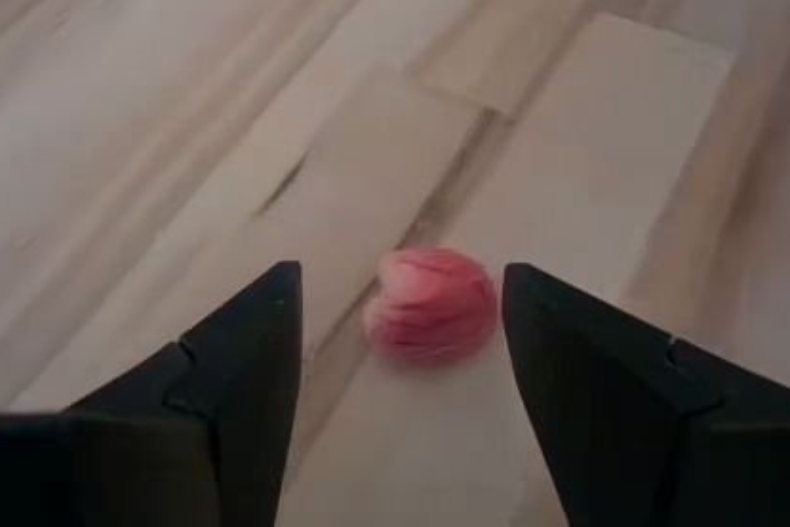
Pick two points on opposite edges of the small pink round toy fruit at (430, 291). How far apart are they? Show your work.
Real size ≈ 2.9 cm
Endpoints: (430, 248), (430, 370)
Size in pixels = 370 − 248 = 122 px
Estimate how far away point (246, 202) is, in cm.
17.7
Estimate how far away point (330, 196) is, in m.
0.174
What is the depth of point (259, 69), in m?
0.202
